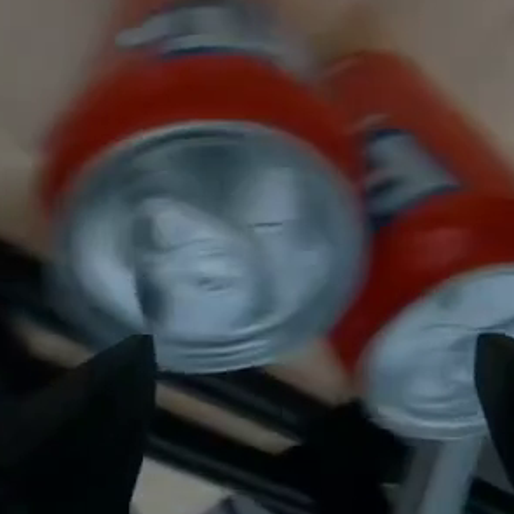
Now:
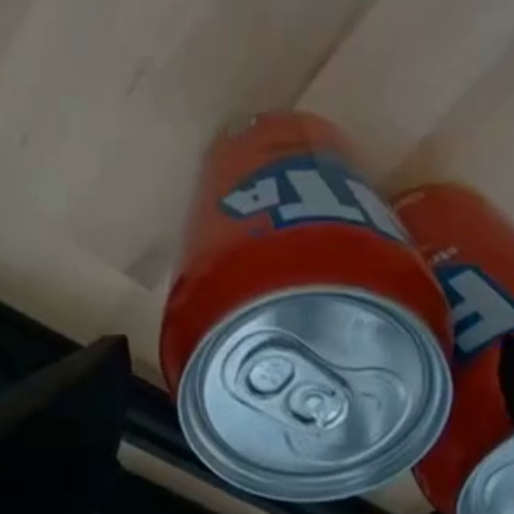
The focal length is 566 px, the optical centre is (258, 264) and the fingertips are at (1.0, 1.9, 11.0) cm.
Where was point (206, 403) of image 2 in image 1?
[90, 264]
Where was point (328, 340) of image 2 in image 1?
[228, 194]
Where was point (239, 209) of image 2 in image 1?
[130, 42]
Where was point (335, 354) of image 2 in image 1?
[235, 210]
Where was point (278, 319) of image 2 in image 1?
[171, 168]
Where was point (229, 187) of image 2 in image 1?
[126, 26]
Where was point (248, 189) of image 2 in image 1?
[144, 24]
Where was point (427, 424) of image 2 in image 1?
[337, 288]
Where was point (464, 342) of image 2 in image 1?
[380, 203]
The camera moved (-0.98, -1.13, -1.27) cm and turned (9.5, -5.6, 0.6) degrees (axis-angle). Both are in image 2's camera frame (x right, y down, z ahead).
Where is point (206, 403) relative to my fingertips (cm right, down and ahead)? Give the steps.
In image 1: (90, 264)
Lens distortion: small
Corrected for the turn = (90, 264) rotated by (-9.5, 5.6, -0.6) degrees = (147, 359)
Shift in x = 147 - 206 = -59 px
Pixels from centre = 147 - 258 = -111 px
Depth = (focal length * move right - pixels from centre * move ahead) / shift = (566 * (-0.98) - (-111) * (-1.27)) / (-59) = (-554.68 - 140.97) / (-59) = -695.65 / (-59) = 11.8 cm
Right of the camera = (x - centre x) * depth / focal length = (206 - 258) * 11.8 / 566 = -1.1 cm
Down from the camera = (y - centre y) * depth / focal length = (403 - 264) * 11.8 / 566 = 2.9 cm
From the fingertips = (right, down, depth) - fingertips = (-1.1, 2.9, 11.8) - (1.0, 1.9, 11.0) = (-2.1, 1.0, 0.8) cm
Between the fingers? maybe
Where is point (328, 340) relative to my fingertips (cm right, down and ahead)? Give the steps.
In image 1: (228, 194)
Lens distortion: small
Corrected for the turn = (228, 194) rotated by (-9.5, 5.6, -0.6) degrees = (283, 288)
Shift in y = 288 - 340 = -52 px
Pixels from centre = 288 - 264 = 24 px
Depth = (focal length * move down - pixels from centre * move ahead) / shift = (566 * (-1.13) - 24 * (-1.27)) / (-52) = (-639.58 - (-30.48)) / (-52) = -609.1 / (-52) = 11.7 cm
Right of the camera = (x - centre x) * depth / focal length = (328 - 258) * 11.7 / 566 = 1.4 cm
Down from the camera = (y - centre y) * depth / focal length = (340 - 264) * 11.7 / 566 = 1.6 cm
From the fingertips = (right, down, depth) - fingertips = (1.4, 1.6, 11.7) - (1.0, 1.9, 11.0) = (0.4, -0.3, 0.7) cm
Between the fingers? maybe
